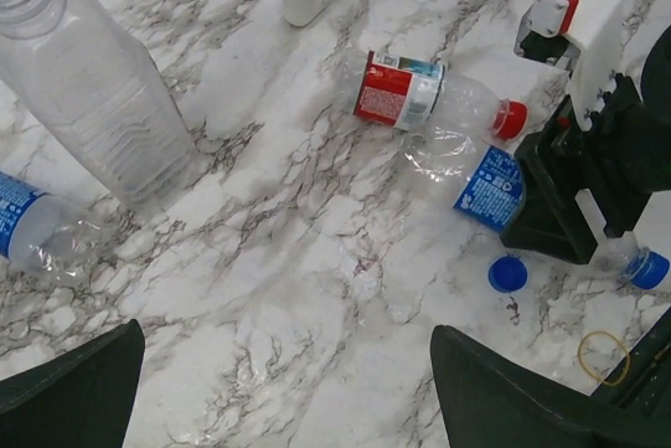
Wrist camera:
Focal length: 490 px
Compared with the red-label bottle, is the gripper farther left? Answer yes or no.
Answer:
Yes
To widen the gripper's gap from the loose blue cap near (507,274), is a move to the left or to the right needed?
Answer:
Left
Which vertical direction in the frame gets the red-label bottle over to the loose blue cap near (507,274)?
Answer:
Down
